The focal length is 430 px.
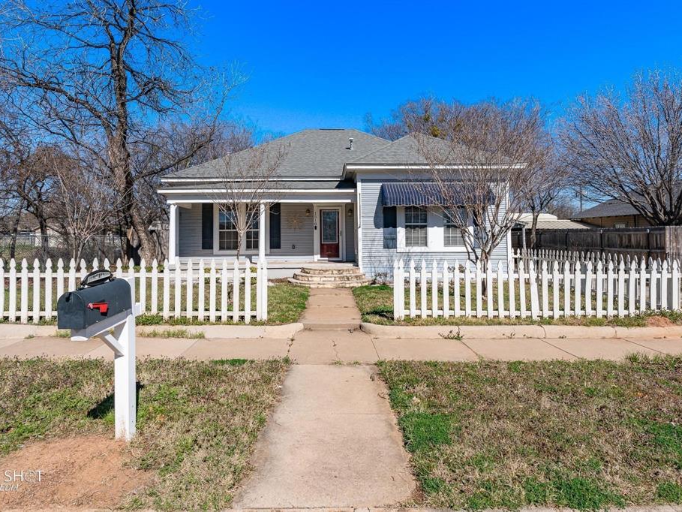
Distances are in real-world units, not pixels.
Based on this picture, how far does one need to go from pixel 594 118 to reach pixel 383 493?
66.0 ft

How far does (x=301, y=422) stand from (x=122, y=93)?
63.0ft

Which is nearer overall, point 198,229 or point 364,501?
point 364,501

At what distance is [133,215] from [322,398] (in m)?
17.1

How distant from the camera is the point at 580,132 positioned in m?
19.2

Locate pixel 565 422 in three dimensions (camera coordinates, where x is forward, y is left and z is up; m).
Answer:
(3.81, -1.95, -1.45)

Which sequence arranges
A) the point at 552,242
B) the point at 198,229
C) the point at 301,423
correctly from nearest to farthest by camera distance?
1. the point at 301,423
2. the point at 198,229
3. the point at 552,242

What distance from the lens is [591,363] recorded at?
18.7 feet

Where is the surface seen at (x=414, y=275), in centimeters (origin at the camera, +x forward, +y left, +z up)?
(810, -137, -36)

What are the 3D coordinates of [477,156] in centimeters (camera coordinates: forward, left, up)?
(1016, -318, 232)

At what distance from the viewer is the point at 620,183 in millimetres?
19088

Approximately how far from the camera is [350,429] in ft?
12.4

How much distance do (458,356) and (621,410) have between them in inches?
86.5

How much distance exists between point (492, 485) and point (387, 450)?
85cm

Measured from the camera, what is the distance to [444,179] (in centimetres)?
1101

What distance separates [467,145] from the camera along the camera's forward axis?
10509 mm

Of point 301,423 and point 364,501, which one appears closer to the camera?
point 364,501

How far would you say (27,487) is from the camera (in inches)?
110

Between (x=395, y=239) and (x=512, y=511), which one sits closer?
(x=512, y=511)

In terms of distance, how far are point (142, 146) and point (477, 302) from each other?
20391 millimetres

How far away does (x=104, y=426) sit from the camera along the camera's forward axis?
3.66 meters

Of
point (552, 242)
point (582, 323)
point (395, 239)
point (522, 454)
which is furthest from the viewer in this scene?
point (552, 242)

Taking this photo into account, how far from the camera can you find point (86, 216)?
12.1m
